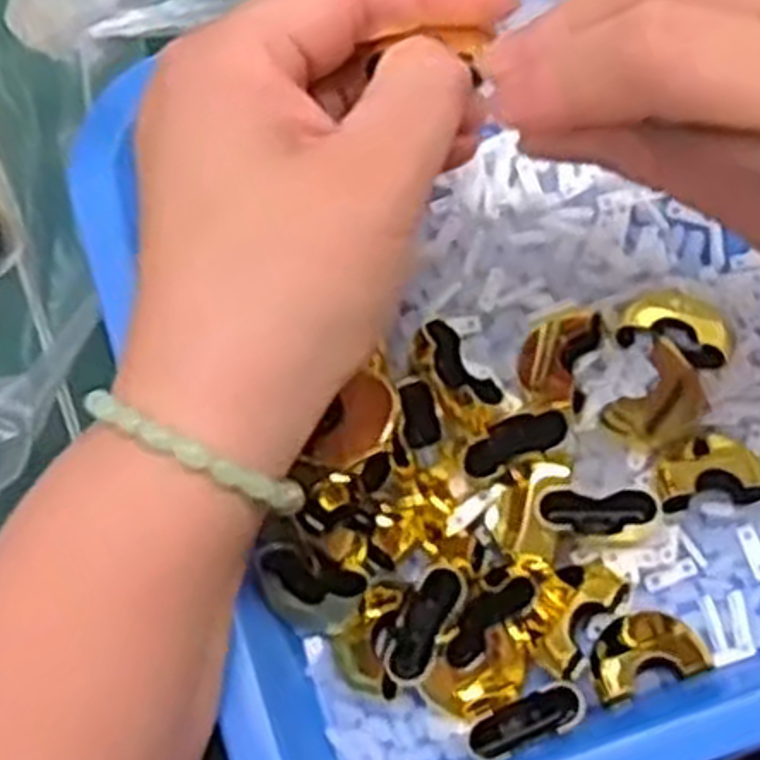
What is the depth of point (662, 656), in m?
0.302
